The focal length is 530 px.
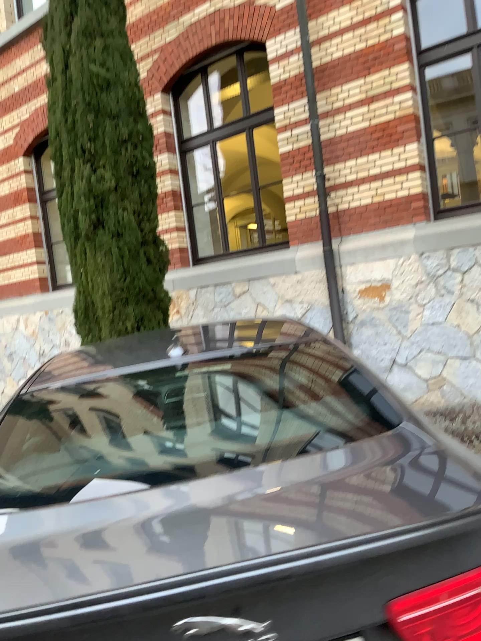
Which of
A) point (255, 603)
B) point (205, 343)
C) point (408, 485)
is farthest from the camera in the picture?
point (205, 343)

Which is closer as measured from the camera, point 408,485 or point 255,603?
point 255,603

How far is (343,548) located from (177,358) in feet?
3.49

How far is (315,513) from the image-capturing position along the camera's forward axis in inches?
41.0

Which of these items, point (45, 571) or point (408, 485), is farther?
point (408, 485)

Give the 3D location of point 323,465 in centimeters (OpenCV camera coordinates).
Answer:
(20, 36, 125)

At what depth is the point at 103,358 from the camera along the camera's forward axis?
6.50ft

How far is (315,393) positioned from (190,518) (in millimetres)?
742

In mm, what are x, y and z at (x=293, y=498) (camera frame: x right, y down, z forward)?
(109, 375, 1084)

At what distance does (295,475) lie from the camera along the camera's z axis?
1.20m

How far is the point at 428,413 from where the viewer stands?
432 centimetres

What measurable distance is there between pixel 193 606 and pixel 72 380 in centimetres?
114

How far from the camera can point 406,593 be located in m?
0.94

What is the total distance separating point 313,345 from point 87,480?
89 centimetres

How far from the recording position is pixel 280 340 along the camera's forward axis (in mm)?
1876

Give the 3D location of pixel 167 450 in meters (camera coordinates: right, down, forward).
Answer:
(-0.19, 0.36, 1.40)

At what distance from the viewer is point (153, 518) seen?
3.63 feet

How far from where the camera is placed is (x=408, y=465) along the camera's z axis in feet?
4.07

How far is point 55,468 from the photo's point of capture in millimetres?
1448

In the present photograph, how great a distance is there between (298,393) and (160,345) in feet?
1.83

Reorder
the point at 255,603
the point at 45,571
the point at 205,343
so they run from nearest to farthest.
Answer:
the point at 255,603
the point at 45,571
the point at 205,343

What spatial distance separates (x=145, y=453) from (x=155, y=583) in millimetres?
561
